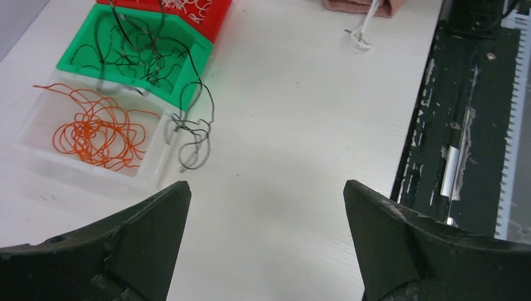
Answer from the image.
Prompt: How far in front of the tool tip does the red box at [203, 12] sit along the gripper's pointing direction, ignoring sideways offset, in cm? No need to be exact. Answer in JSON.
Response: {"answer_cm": 36}

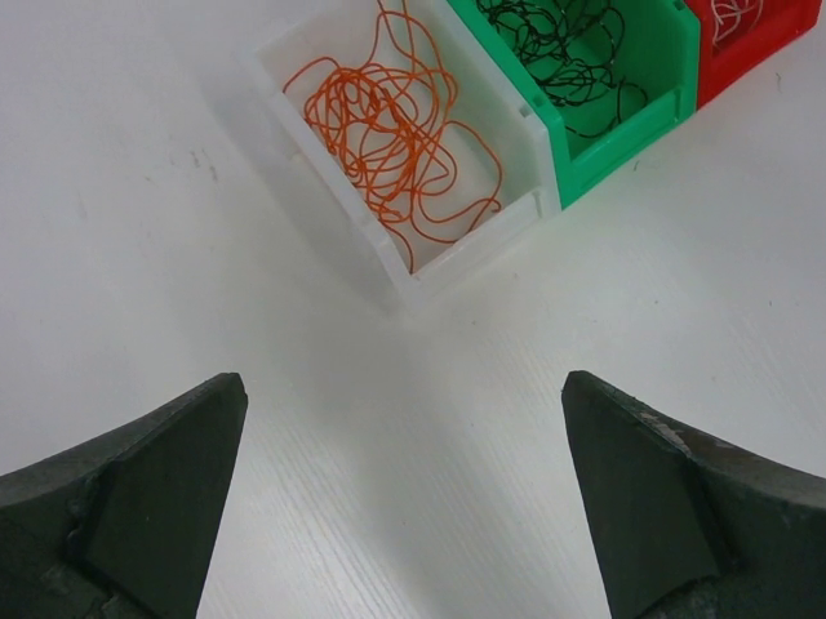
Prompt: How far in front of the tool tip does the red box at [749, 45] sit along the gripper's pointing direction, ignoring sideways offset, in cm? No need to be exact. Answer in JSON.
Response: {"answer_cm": 29}

